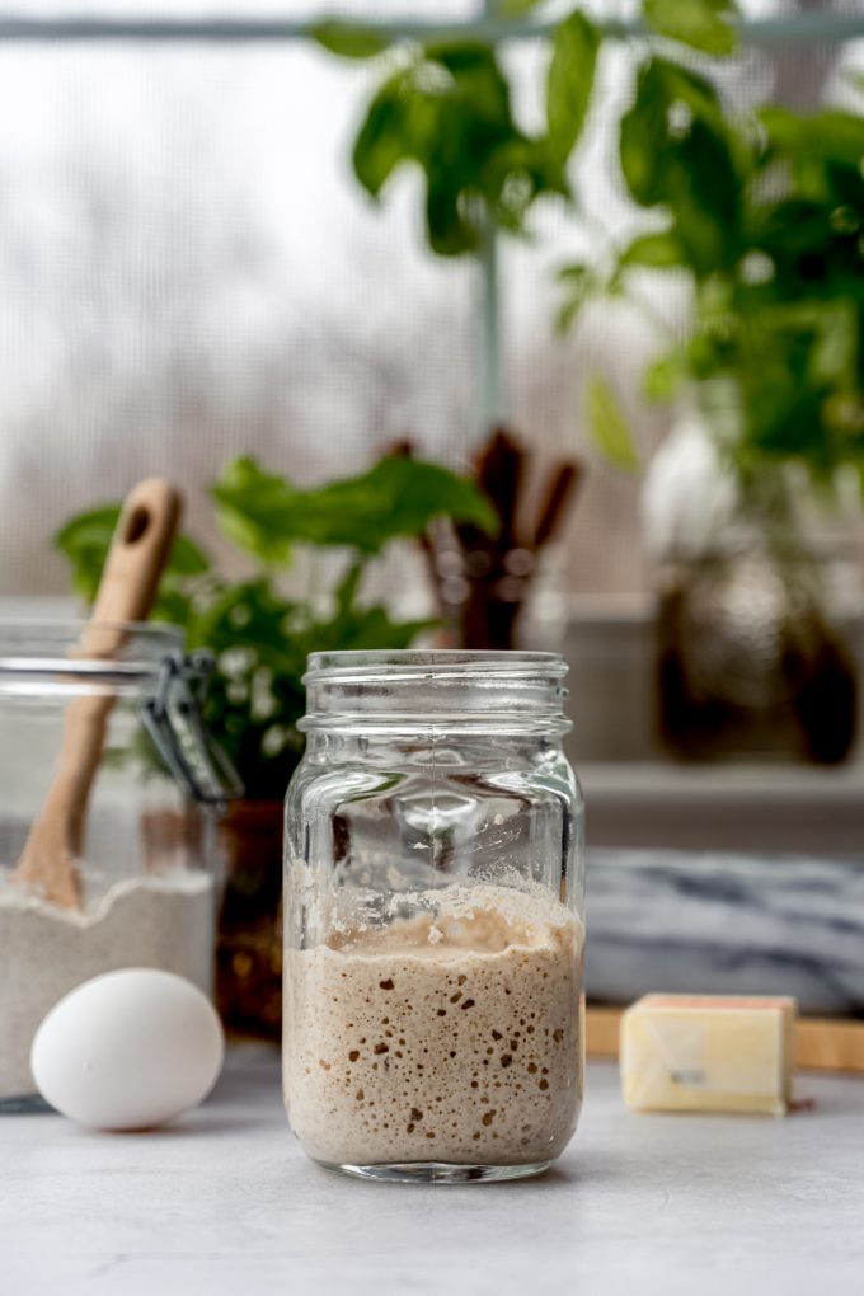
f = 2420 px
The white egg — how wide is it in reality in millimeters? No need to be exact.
42
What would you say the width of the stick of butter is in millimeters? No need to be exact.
33
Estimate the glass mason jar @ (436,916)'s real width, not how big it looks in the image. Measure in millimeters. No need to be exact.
74
